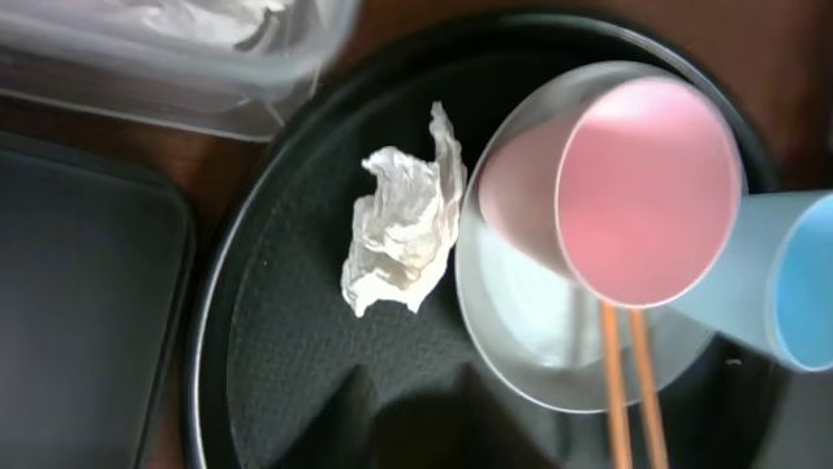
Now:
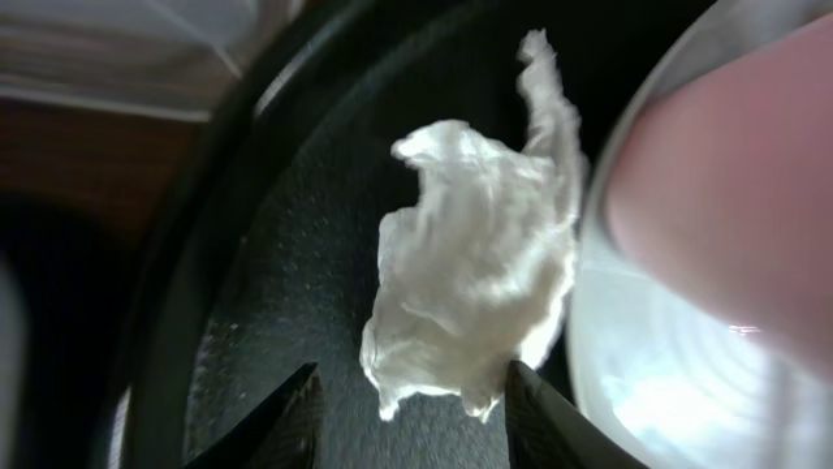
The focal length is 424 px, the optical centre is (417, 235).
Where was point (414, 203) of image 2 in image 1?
[373, 192]
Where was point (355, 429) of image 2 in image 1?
[334, 327]
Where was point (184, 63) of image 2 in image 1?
[246, 110]
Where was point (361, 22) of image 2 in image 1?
[348, 95]
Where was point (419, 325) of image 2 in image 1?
[377, 257]
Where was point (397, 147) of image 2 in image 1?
[364, 163]
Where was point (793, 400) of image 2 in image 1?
[583, 310]
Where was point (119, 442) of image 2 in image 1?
[206, 323]
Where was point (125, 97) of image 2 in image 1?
[208, 126]
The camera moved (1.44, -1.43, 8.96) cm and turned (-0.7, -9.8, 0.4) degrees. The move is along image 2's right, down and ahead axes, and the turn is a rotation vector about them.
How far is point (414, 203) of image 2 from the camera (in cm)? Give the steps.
In image 1: (373, 192)
Lens distortion: small
Without the rotation = (373, 192) rotated by (0.7, 9.8, -0.4) degrees = (445, 187)
Disparity in x = 445 - 414 = 31 px
Pixels from centre = 445 - 417 = 28 px
Depth = (focal length * move right - pixels from centre * move ahead) / disparity = (424 * 1.44 - 28 * 8.96) / 31 = (610.56 - 250.88) / 31 = 359.68 / 31 = 11.6 cm
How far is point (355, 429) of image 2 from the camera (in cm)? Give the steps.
In image 1: (334, 327)
Lens distortion: small
Without the rotation = (334, 327) rotated by (0.7, 9.8, -0.4) degrees = (408, 320)
Disparity in y = 320 - 429 = -109 px
Pixels from centre = 320 - 235 = 85 px
Depth = (focal length * move down - pixels from centre * move ahead) / disparity = (424 * (-1.43) - 85 * 8.96) / (-109) = (-606.32 - 761.6) / (-109) = -1367.92 / (-109) = 12.5 cm
